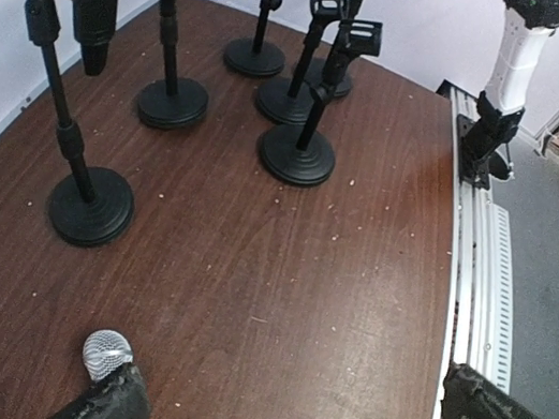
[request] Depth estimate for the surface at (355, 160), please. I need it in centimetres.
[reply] 55.8 centimetres
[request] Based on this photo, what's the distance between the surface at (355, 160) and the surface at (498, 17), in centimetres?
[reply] 48.6 centimetres
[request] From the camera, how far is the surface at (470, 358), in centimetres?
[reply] 41.5 centimetres
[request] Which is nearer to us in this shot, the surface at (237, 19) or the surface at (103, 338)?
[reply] the surface at (103, 338)
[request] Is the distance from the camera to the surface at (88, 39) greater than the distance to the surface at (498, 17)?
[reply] nope
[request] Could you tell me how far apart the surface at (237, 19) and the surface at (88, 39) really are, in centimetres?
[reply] 58.6 centimetres
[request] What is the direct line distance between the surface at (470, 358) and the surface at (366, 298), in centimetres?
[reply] 17.6 centimetres
